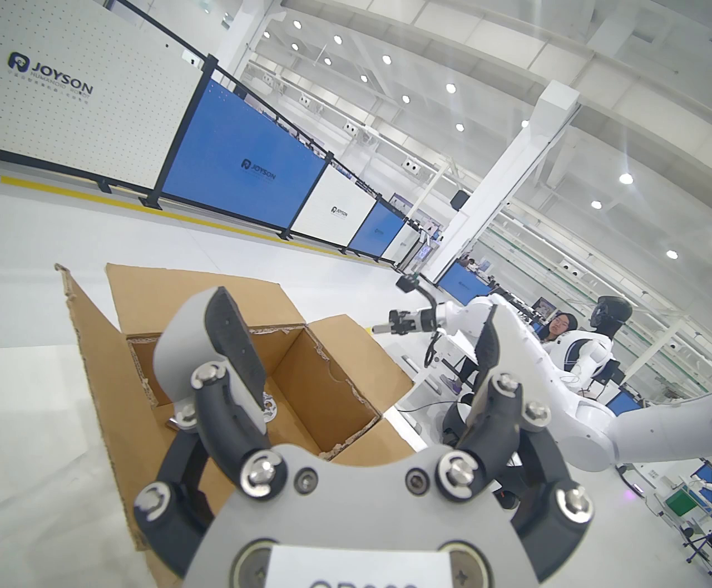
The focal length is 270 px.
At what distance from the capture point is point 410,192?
9097 millimetres

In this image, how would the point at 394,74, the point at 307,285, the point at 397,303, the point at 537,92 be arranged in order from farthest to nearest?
the point at 394,74 > the point at 537,92 > the point at 397,303 > the point at 307,285

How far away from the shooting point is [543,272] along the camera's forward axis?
29.742 ft

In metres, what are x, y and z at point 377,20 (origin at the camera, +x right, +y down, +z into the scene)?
(0.430, -8.312, 7.540)

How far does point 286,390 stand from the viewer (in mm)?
576

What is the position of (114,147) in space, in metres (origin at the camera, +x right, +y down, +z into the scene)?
(-1.686, -0.996, 1.673)

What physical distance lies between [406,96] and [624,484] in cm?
1134.8

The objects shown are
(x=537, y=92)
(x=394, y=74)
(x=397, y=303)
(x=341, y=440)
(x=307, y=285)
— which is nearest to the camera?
(x=341, y=440)

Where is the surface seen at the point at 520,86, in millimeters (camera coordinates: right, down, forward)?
(4415, -5882, 7067)

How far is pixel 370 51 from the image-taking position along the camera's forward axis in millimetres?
8147

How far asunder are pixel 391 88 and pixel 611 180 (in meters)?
7.32

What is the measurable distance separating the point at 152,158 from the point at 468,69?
9.33m

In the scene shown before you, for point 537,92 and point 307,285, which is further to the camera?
point 537,92

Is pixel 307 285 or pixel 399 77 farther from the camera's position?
pixel 399 77

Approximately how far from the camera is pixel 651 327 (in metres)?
7.39

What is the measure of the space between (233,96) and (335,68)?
8.86m

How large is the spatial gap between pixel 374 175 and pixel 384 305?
693.4cm

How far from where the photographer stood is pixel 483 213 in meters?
7.45

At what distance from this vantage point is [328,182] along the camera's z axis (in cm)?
336.6

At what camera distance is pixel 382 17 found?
7.38m

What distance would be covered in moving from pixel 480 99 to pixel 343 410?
33.566 feet

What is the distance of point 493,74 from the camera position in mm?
7254
